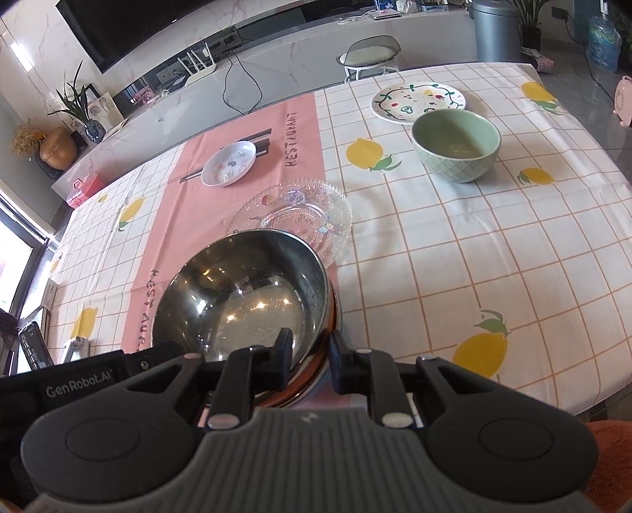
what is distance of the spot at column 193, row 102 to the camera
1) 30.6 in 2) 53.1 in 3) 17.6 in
2)

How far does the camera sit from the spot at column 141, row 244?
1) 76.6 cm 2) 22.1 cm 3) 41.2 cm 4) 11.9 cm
3)

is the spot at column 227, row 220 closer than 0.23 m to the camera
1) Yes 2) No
2)

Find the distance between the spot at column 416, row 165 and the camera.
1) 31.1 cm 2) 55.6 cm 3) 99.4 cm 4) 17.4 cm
1)

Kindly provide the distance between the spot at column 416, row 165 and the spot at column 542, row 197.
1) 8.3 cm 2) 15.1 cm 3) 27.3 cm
2)

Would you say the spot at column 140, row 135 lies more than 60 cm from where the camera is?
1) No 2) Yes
2)

